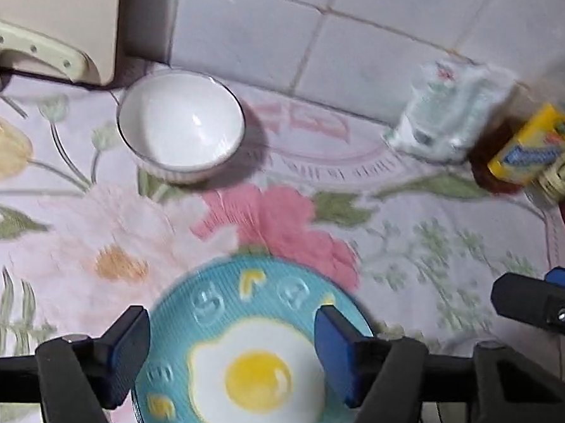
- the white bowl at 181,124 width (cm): 11.6
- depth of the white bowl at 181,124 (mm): 476
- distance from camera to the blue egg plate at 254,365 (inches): 14.5
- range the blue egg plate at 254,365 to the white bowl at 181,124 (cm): 24.8
